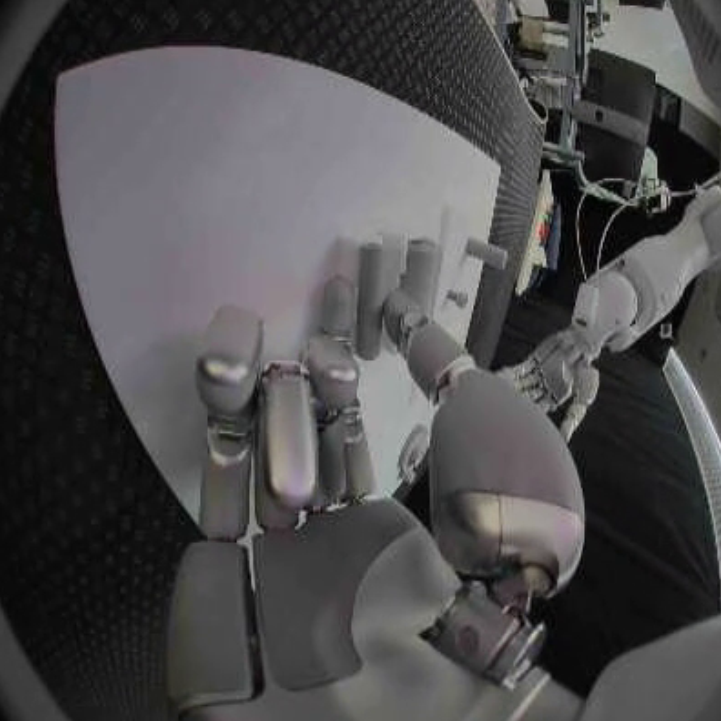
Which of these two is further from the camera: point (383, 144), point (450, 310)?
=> Point (450, 310).
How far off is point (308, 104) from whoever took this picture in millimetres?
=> 79 mm.
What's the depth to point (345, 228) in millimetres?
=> 118 mm.
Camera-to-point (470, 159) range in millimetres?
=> 187 mm.
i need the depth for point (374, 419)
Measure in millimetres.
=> 221 mm.
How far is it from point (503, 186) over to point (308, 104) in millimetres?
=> 333 mm.
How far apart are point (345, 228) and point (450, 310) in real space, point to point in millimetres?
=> 184 mm.
